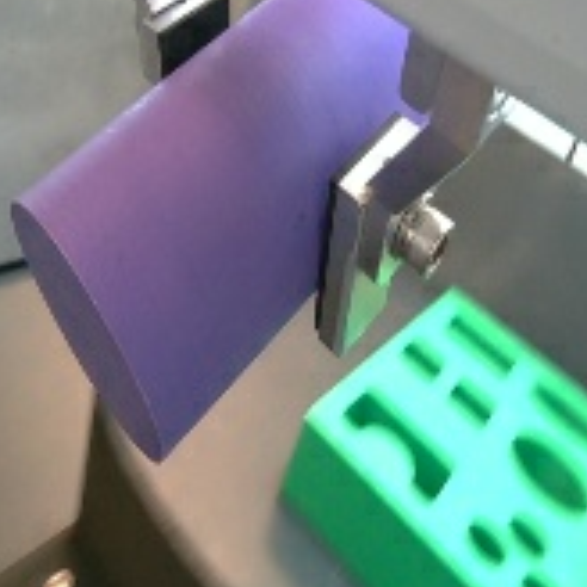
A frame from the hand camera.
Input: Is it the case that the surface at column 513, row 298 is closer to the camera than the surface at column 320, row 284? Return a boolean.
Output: false
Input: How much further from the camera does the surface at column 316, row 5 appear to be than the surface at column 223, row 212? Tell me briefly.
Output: The surface at column 316, row 5 sits 2.4 centimeters further back.
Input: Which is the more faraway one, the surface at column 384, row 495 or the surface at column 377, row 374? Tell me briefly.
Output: The farther one is the surface at column 377, row 374.
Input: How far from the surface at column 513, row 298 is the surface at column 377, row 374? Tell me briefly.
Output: Best guess: 24.4 centimeters.
